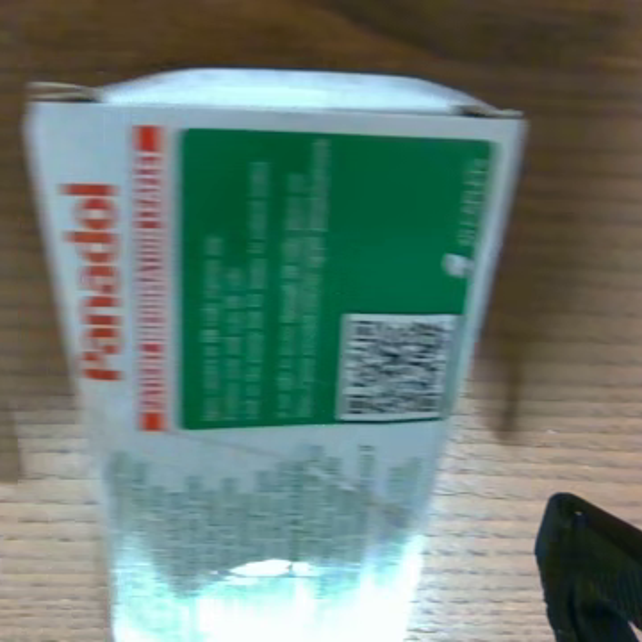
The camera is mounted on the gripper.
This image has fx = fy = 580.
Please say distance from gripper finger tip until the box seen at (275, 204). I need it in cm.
5.6 cm.
